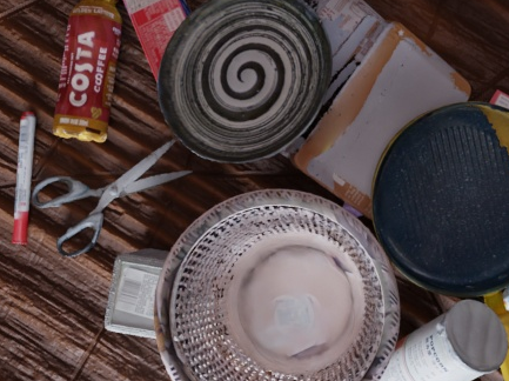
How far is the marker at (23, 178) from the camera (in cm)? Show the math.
Edges: (28, 111), (19, 244)
Actual size across the line of sight ≈ 14.7 cm
Apparent size = √((28 - 19)² + (244 - 111)²) = 133 px
Focal length ≈ 1080 px
Distance = focal length · actual size / apparent size = 1080 · 14.7 / 133 = 119.4 cm
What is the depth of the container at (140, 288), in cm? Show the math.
Edges: (142, 249), (128, 335)
Actual size across the line of sight ≈ 9.1 cm
Apparent size = √((142 - 128)² + (335 - 249)²) = 87 px
Distance = focal length · actual size / apparent size = 1080 · 9.1 / 87 = 113.0 cm
